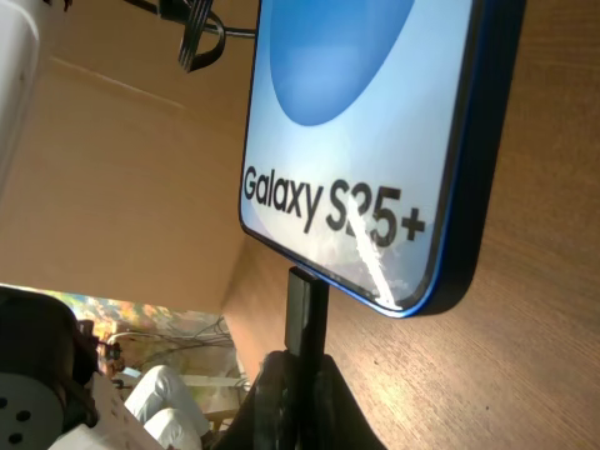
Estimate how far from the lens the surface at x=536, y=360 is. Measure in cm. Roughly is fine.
29cm
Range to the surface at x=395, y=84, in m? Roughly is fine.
0.06m
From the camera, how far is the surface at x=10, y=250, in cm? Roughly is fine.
70cm
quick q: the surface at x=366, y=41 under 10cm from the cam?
yes
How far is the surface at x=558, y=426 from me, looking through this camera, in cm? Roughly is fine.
27cm
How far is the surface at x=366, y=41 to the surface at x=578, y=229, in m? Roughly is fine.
0.29m
